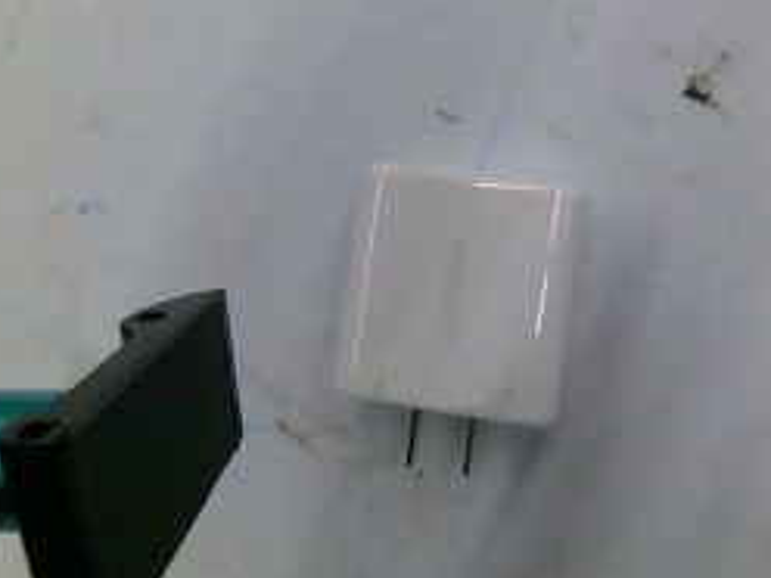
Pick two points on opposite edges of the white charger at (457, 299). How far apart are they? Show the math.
Real span ≈ 5.1 cm
Edge pixels: (443, 410), (474, 180)
Span in pixels = √((474 - 443)² + (410 - 180)²) = 232 px
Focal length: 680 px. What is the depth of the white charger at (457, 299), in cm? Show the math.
Distance = focal length × real span / span in pixels = 680 × 5.1 / 232 = 14.9 cm
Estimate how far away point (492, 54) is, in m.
0.159
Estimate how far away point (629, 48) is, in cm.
15.5
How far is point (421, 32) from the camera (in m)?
0.160
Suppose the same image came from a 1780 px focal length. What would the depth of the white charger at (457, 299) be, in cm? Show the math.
Distance = focal length × real span / span in pixels = 1780 × 5.1 / 232 = 39.1 cm
